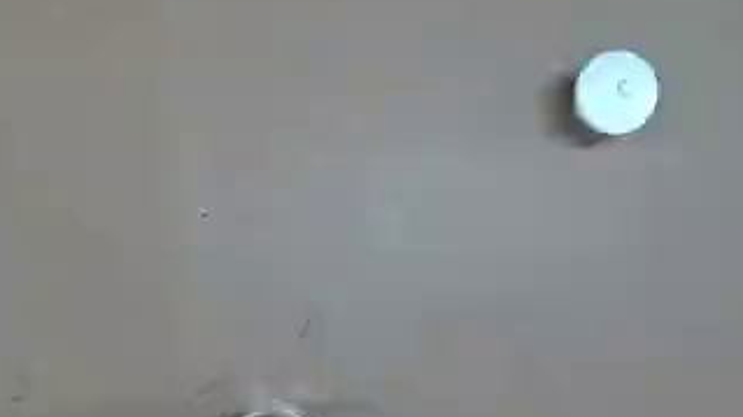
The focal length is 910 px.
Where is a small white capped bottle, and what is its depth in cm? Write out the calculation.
Pixel: (613, 89)
Endpoints: (571, 93), (660, 93)
Apparent size = 660 - 571 = 89 px
Real size: about 5.4 cm
Depth = focal length * real size / apparent size = 910 * 5.4 / 89 = 55.2 cm
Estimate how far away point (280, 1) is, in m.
0.596
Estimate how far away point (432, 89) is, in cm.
59.6
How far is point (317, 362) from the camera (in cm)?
60.3
